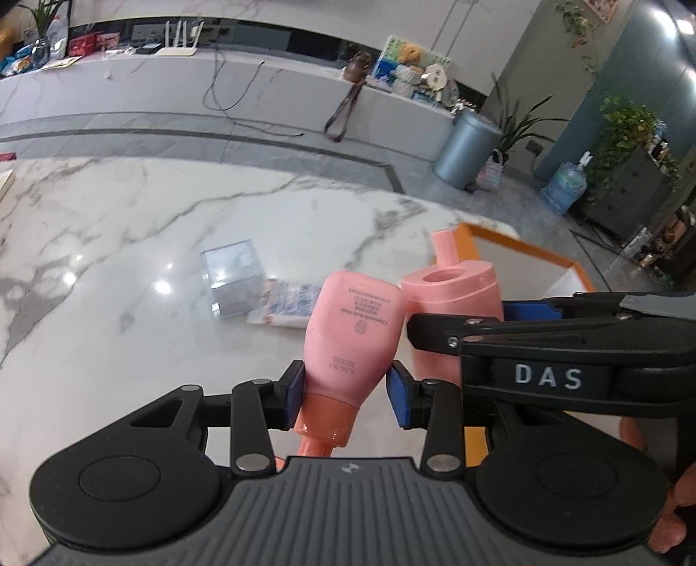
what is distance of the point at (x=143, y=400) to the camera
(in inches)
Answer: 8.3 in
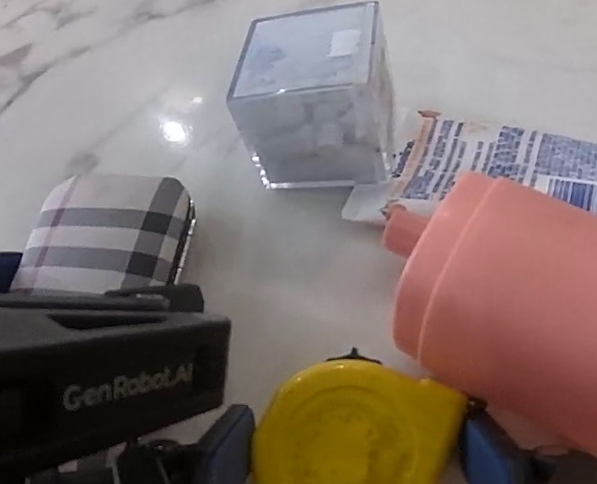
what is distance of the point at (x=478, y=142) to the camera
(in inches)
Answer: 7.8 in
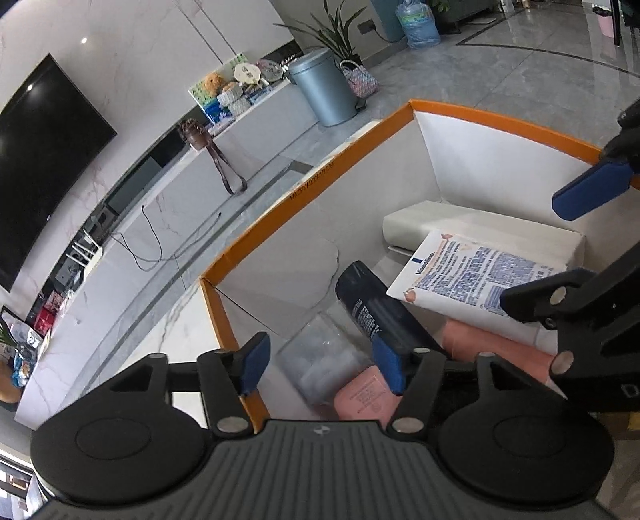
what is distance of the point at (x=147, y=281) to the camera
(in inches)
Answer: 57.7 in
